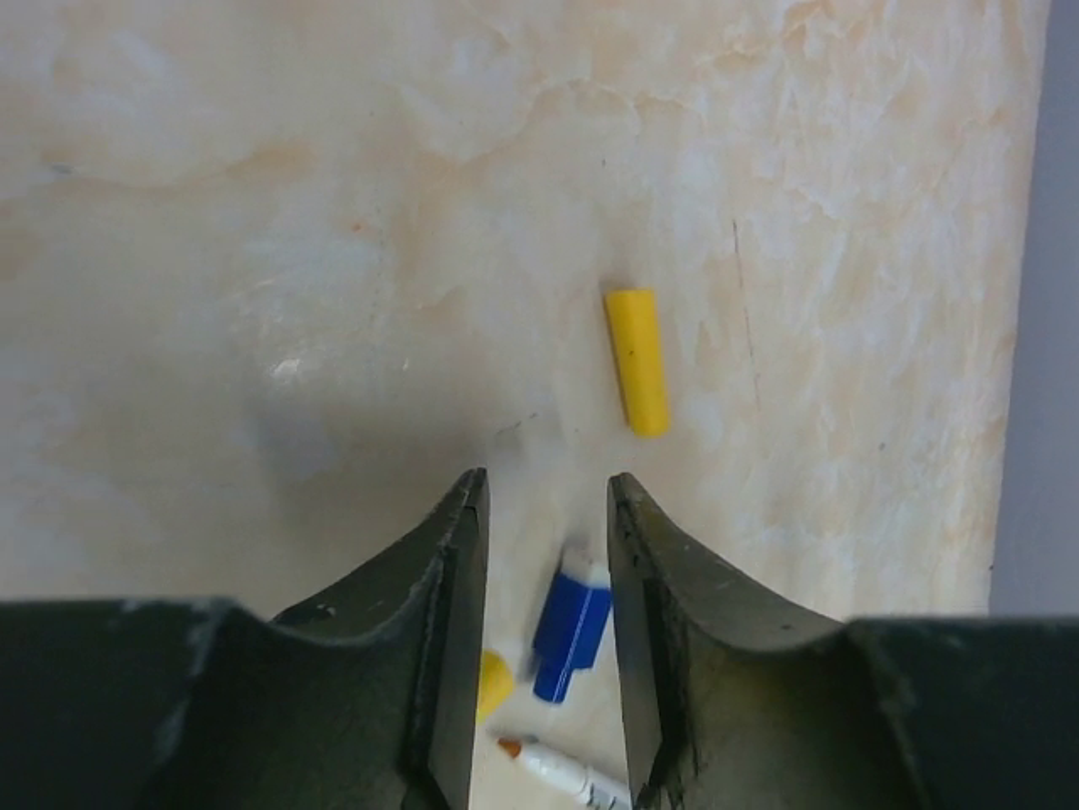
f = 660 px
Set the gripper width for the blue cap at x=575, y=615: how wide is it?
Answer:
Maybe 17 mm.
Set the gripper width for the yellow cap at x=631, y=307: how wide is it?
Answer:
I'd say 13 mm.
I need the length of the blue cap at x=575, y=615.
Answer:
Roughly 39 mm at its longest.
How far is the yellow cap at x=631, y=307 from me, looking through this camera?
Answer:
Roughly 169 mm.
